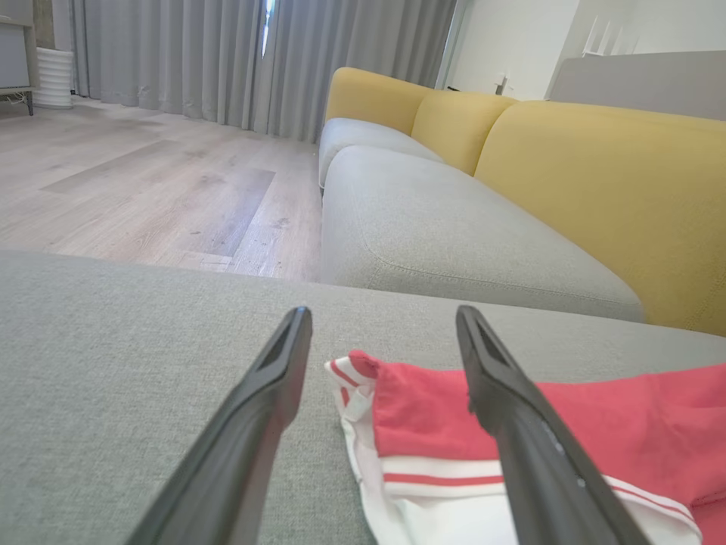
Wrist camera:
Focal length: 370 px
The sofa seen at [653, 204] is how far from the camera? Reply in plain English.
About 0.71 m.

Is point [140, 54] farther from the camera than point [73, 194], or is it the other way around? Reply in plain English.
That's point [140, 54].

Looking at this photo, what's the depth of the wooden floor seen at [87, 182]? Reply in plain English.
Looks like 1.47 m.

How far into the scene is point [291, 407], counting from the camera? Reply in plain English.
Depth: 0.08 m.

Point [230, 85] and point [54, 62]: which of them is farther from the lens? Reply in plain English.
Probably point [230, 85].

